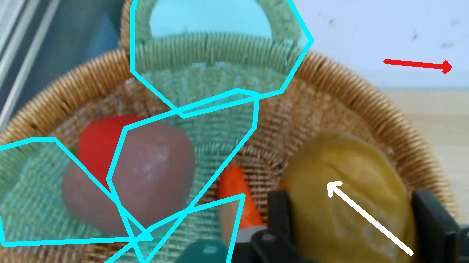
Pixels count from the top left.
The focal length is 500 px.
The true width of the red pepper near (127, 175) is 0.070 m.
